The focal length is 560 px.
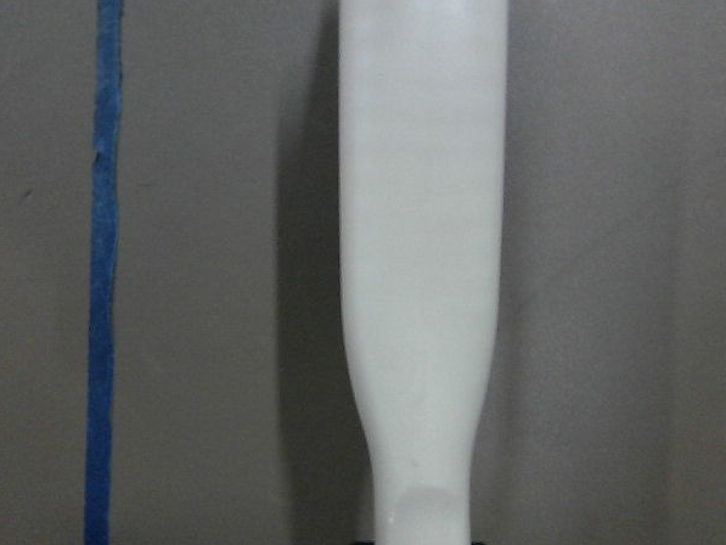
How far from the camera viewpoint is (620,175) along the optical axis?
0.209 m

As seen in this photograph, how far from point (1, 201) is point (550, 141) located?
0.205m

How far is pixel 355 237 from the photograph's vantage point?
128 mm

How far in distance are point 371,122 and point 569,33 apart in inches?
4.78

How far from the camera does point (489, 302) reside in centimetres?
13.1

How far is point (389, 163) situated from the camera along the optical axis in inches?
4.92

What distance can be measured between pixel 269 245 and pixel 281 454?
3.18 inches

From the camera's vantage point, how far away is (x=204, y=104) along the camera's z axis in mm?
207

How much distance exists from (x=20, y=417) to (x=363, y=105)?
7.27 inches

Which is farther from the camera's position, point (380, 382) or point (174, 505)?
point (174, 505)

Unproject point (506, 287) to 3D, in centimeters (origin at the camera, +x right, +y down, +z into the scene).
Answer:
(5.4, 0.6, 21.3)

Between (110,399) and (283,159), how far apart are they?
0.371ft

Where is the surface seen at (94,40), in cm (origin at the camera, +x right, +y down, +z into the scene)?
(-9.8, -8.4, 20.5)

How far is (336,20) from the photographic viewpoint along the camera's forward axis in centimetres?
20.5

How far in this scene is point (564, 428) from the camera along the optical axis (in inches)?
8.53

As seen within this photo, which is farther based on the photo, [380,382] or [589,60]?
[589,60]

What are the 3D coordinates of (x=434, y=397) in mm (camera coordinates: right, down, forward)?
(16, 28, 126)

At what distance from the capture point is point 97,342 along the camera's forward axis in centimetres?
21.4

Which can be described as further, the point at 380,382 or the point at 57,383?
the point at 57,383

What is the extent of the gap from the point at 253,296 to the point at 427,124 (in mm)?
113

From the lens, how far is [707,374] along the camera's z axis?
215 mm
